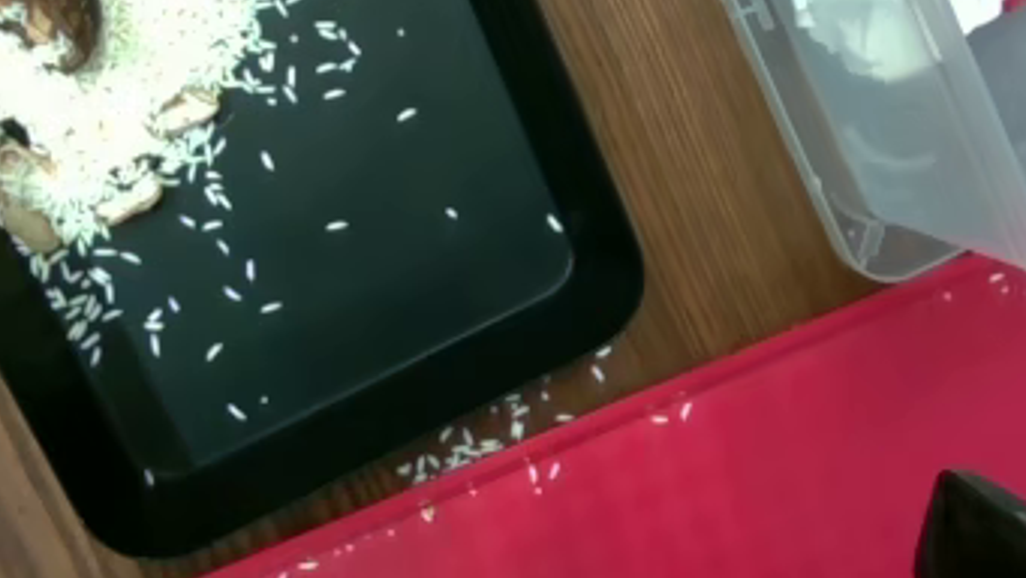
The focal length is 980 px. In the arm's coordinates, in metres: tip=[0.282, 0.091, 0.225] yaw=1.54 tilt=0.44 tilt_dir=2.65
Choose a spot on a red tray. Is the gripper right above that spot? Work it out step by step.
Red tray: at (654, 567)
Where the gripper would land: (306, 229)
Error right in the picture ≈ 0.129 m
Error up in the picture ≈ -0.130 m
Picture right, in the arm's axes = (cos(yaw), sin(yaw)) = (cos(1.54), sin(1.54)) = (0.031, 1.000)
Picture up, in the arm's axes = (-sin(yaw), cos(yaw)) = (-1.000, 0.031)
Move = error right × picture right + error up × picture up = 0.129 × (0.031, 1.000) + (-0.130) × (-1.000, 0.031) = (0.134, 0.125) m
Goal = tip + move = (0.282, 0.091) + (0.134, 0.125) = (0.416, 0.216) m
Distance to move = √(0.134² + 0.125²) = 0.183 m
Lined up (within 0.02 m)? 0.183 ≥ 0.02, so no
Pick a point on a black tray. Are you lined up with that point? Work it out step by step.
Black tray: at (440, 308)
Where the gripper would land: (306, 229)
Error right in the picture ≈ 0.047 m
Error up in the picture ≈ -0.029 m
Picture right, in the arm's axes = (cos(yaw), sin(yaw)) = (cos(1.54), sin(1.54)) = (0.031, 1.000)
Picture up, in the arm's axes = (-sin(yaw), cos(yaw)) = (-1.000, 0.031)
Move = error right × picture right + error up × picture up = 0.047 × (0.031, 1.000) + (-0.029) × (-1.000, 0.031) = (0.030, 0.046) m
Goal = tip + move = (0.282, 0.091) + (0.030, 0.046) = (0.312, 0.137) m
Distance to move = √(0.030² + 0.046²) = 0.055 m
Lined up (within 0.02 m)? 0.055 ≥ 0.02, so no
